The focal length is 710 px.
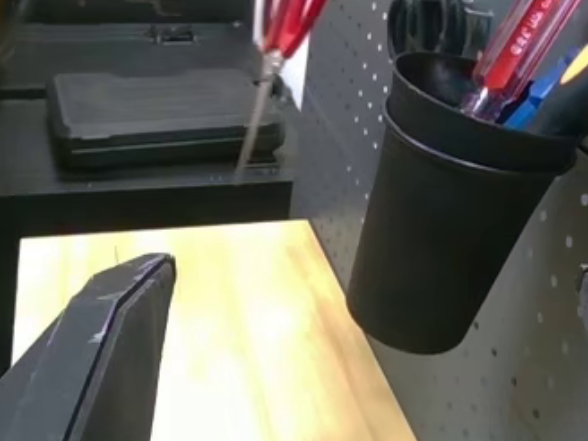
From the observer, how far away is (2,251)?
0.981 metres

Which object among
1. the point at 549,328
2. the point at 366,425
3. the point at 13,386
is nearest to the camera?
the point at 13,386

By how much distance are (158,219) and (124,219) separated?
0.158ft

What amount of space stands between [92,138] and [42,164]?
0.090 m

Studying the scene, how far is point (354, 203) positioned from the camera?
0.639 m

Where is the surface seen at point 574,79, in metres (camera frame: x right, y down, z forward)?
(0.107, -0.054, 0.269)

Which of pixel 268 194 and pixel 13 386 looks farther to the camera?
pixel 268 194

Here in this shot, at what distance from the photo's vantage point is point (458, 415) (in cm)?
47.5

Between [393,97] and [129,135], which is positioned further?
[129,135]

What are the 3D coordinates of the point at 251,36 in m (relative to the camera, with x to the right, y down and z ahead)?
(-0.090, -0.390, 1.521)

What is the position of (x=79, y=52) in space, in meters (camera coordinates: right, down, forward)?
(-0.404, -0.315, 1.355)

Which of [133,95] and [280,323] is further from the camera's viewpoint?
[133,95]

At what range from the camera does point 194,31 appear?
150.9 centimetres

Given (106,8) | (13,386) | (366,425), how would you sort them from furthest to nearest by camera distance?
(106,8), (366,425), (13,386)

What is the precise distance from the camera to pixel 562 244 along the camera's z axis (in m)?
0.358

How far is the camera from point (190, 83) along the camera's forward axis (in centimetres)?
119.8

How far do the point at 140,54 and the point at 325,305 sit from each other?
0.863 meters

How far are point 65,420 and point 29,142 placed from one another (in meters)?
1.074

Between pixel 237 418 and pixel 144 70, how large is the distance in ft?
2.933

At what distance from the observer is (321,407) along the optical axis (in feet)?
1.826

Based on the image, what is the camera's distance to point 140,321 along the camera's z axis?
108 millimetres

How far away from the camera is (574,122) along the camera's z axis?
0.273m

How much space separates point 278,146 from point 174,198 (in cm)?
19.0
